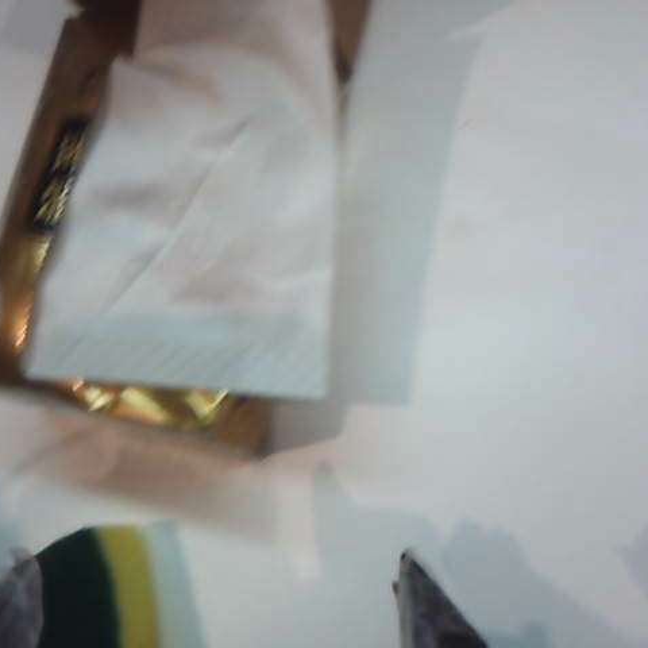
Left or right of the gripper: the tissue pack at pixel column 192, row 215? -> left
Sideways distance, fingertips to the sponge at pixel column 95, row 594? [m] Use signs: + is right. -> -0.047
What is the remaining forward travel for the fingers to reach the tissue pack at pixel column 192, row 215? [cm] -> 10.0
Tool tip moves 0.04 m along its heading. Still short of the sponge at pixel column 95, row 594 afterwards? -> yes
